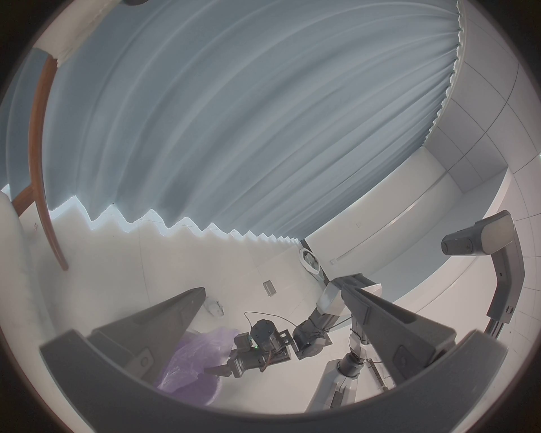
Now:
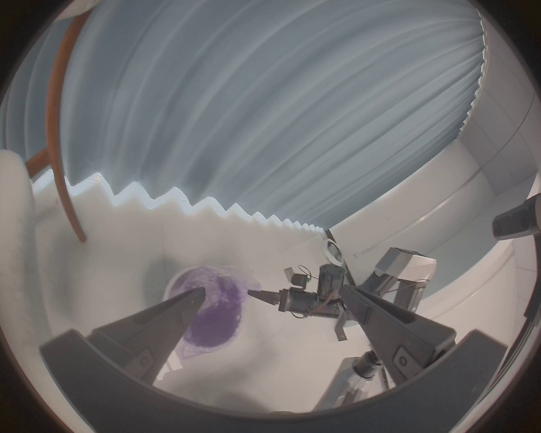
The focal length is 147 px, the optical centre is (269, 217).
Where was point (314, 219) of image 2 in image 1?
[287, 232]
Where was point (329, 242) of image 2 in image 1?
[304, 251]
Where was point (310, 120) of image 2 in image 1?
[279, 143]
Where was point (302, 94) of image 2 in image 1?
[271, 122]
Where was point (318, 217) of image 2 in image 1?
[291, 230]
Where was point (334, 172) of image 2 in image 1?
[304, 188]
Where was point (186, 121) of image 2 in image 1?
[162, 149]
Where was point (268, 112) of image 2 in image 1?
[239, 139]
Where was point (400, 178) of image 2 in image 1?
[368, 187]
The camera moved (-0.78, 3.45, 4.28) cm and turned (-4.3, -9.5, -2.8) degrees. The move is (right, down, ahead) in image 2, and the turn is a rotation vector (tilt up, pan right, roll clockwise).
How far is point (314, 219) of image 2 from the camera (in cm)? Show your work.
Match in image 1: (287, 232)
Lens distortion: small
With the camera's turn undone = (287, 232) rotated by (4.3, 9.5, 2.8) degrees = (312, 223)
Disparity in y = 223 - 219 = 4 px, too small to triangulate
Depth ≈ 166.7 cm
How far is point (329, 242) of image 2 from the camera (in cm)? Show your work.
Match in image 1: (304, 251)
Lens distortion: small
With the camera's turn undone = (304, 251) rotated by (4.3, 9.5, 2.8) degrees = (329, 243)
Disparity in y = 243 - 242 = 1 px, too small to triangulate
Depth ≈ 207.1 cm
